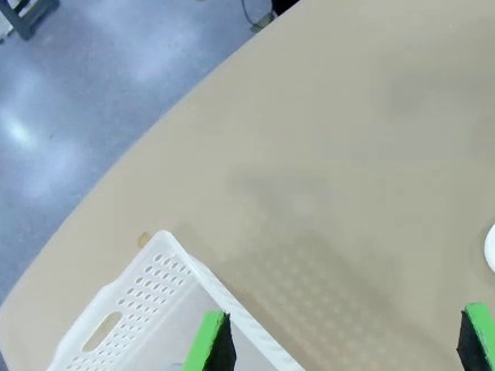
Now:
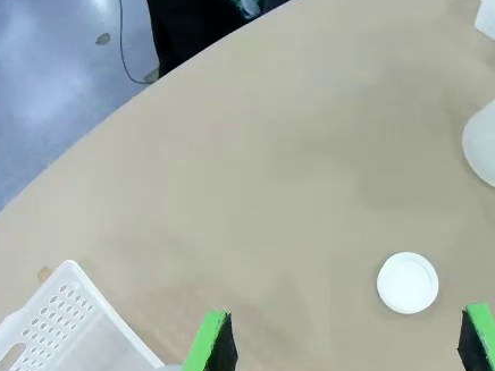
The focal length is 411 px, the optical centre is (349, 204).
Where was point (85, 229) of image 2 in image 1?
[184, 193]
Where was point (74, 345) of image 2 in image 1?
[173, 308]
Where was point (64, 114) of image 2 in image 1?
[171, 70]
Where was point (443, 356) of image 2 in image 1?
out of view
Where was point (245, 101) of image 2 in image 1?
[344, 53]
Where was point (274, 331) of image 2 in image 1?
[374, 295]
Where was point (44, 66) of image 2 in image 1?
[146, 26]
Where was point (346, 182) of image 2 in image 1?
[453, 136]
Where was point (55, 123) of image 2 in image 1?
[162, 79]
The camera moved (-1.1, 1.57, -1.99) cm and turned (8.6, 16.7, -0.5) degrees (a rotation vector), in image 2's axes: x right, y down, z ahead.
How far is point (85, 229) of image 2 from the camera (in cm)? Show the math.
In image 1: (184, 193)
Lens distortion: too large to triangulate
Depth ≈ 32.4 cm
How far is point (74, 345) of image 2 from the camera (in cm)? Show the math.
In image 1: (173, 308)
Lens distortion: too large to triangulate
Depth ≈ 27.4 cm
